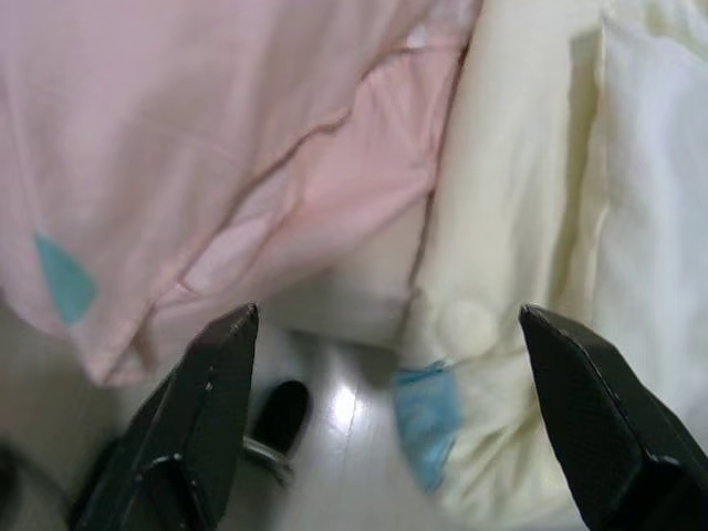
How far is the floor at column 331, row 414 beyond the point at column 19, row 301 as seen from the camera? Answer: 468 millimetres.
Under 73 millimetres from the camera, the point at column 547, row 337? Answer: No.
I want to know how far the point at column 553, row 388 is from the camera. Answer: 96 millimetres.
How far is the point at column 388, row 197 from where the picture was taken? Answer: 276 millimetres.
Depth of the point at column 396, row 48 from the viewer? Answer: 298 millimetres.
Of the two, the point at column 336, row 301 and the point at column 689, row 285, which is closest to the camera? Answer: The point at column 689, row 285.
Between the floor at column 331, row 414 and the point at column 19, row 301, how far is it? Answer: 523 millimetres.
